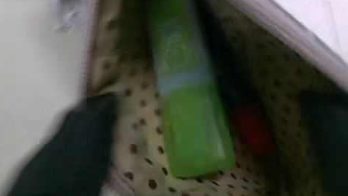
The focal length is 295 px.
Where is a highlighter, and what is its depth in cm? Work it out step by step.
Position in the image: (186, 108)
Endpoints: (157, 76), (210, 64)
Apparent span = √((210 − 157)² + (76 − 64)²) = 54 px
True span ≈ 2.1 cm
Distance = focal length × true span ÷ apparent span = 295 × 2.1 ÷ 54 = 11.5 cm
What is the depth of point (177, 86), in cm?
11.1
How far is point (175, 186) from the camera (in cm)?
10.8
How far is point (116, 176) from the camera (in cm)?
9.9
